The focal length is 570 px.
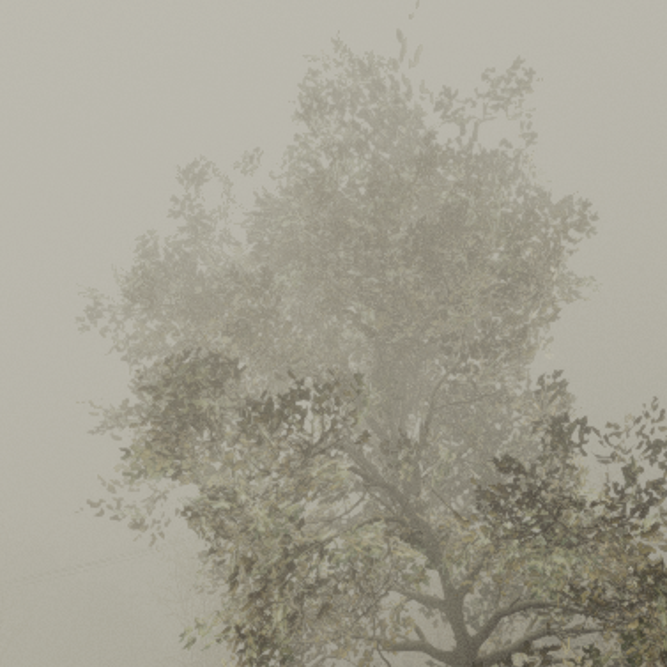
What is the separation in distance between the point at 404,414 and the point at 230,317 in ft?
16.3

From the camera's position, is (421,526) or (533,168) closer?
(421,526)

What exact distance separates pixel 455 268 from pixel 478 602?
9.69 m

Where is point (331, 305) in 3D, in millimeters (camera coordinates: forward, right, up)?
(12496, 59, 604)

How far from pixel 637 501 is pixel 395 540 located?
13.4 feet

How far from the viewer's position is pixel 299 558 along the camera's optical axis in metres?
8.37

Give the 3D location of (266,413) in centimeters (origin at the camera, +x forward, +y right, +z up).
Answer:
(759, -83, -106)

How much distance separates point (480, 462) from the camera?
1383cm

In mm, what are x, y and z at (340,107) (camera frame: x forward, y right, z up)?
(11089, 231, 4284)

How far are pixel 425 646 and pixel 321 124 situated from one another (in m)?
10.3

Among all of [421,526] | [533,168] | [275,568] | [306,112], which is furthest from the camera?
[533,168]

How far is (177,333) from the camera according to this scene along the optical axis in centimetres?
1153

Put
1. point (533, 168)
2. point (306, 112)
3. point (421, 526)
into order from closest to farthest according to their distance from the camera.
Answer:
point (306, 112) → point (421, 526) → point (533, 168)

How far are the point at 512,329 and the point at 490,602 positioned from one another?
769cm

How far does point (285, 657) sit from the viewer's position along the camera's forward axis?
7.83m

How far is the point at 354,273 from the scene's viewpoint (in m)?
10.6

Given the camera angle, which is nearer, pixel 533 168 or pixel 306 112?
pixel 306 112
